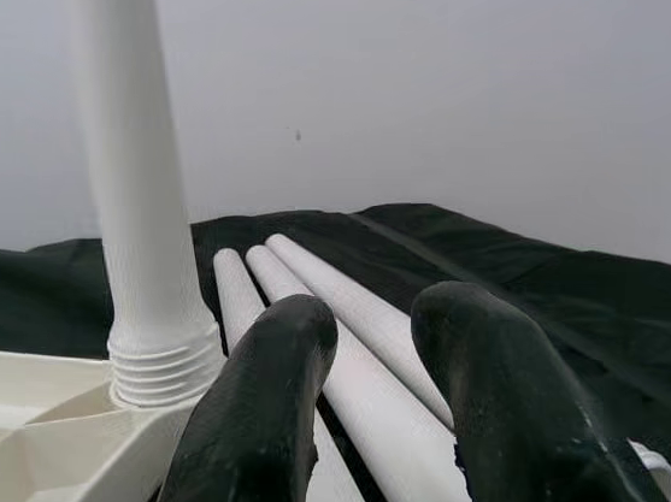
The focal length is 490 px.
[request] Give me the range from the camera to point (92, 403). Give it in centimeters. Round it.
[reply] approximately 23cm
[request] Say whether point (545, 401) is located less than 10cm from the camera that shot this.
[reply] yes
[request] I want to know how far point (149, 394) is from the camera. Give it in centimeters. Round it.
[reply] approximately 22cm
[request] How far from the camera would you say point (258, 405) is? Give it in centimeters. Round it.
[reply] approximately 6cm
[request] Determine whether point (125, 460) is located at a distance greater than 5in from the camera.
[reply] yes
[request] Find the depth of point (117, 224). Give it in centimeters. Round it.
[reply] approximately 21cm
